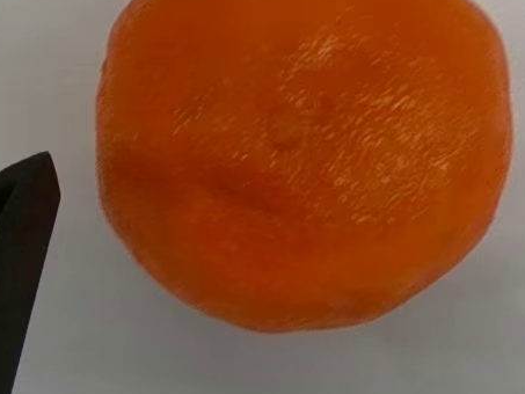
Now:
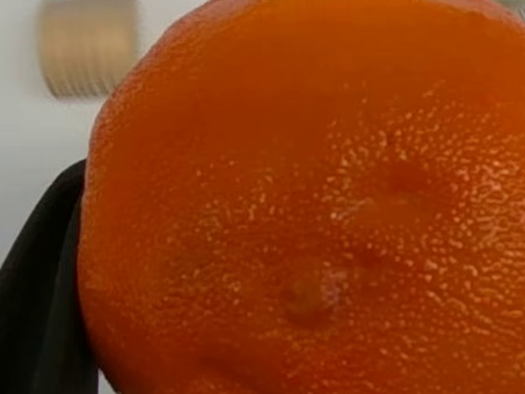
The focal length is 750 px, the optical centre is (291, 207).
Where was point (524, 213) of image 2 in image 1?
moved
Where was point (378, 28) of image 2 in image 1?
moved
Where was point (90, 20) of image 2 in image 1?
out of view
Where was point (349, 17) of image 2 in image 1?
moved
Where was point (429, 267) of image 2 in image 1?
moved
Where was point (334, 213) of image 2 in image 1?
moved
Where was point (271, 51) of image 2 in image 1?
moved
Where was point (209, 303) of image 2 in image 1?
moved
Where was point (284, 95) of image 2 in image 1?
moved
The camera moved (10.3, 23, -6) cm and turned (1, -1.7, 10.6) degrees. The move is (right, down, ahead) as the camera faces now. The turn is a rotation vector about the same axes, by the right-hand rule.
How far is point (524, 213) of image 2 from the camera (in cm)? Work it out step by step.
In image 1: it moved, so can't triangulate
Depth ≈ 7.3 cm
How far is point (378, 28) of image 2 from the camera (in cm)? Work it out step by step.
In image 1: it moved, so can't triangulate
Depth ≈ 8.1 cm
